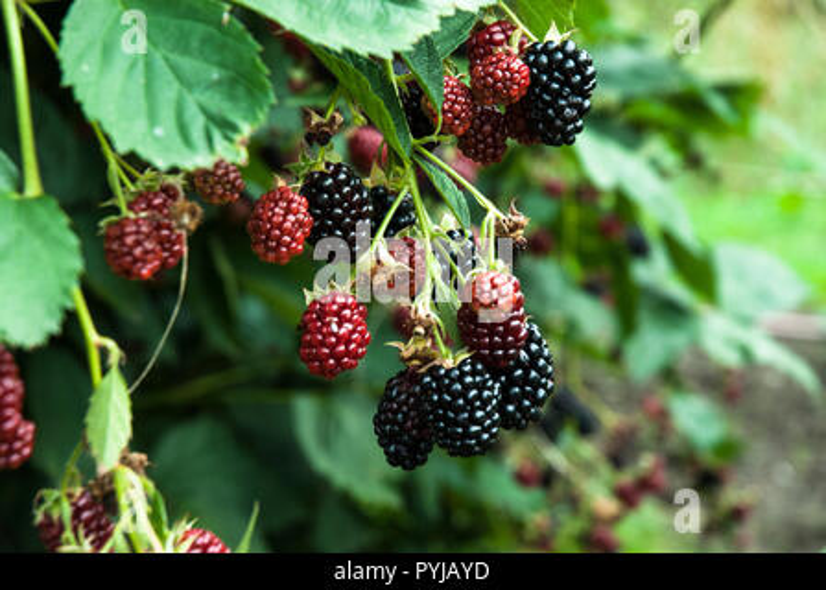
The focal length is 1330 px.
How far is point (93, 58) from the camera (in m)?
0.283
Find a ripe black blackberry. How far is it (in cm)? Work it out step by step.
Position in the image: (559, 89)
Edges: (559, 43), (559, 144)
Size in the image = 144 - 43 = 101 px
True size ≈ 2.4 cm
Depth = focal length * true size / size in the image = 1330 * 2.4 / 101 = 31.6 cm
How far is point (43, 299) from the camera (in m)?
0.270
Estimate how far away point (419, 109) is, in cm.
31.8
